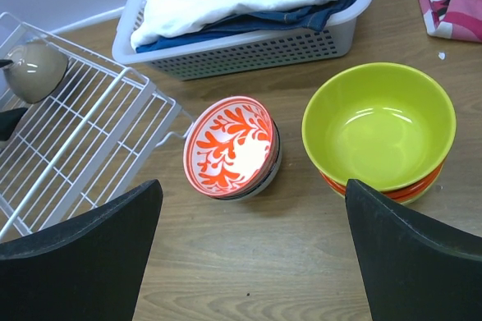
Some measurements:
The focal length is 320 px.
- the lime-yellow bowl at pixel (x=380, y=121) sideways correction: 11.1 centimeters to the right
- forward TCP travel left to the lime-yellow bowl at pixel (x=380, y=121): 12.1 centimeters
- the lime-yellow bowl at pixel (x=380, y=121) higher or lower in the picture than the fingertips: higher
